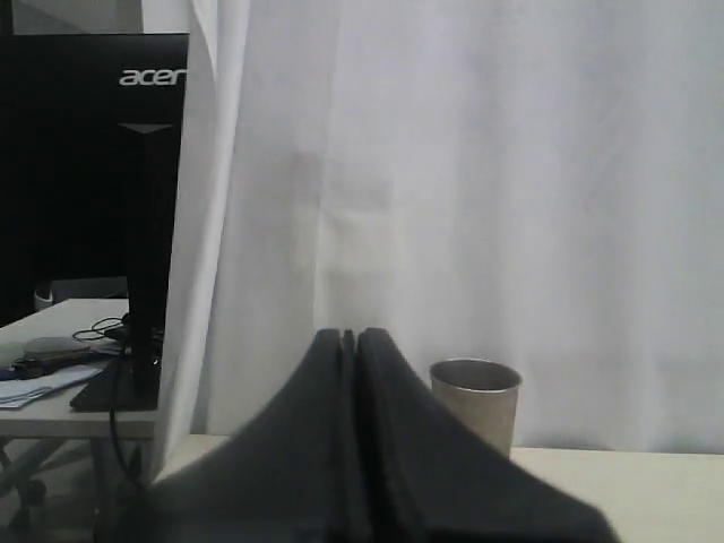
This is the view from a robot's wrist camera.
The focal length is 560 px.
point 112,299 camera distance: 142 cm
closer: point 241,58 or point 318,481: Point 318,481
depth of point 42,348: 103 cm
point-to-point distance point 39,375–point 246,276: 45 cm
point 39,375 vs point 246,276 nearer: Point 246,276
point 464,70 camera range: 65 cm
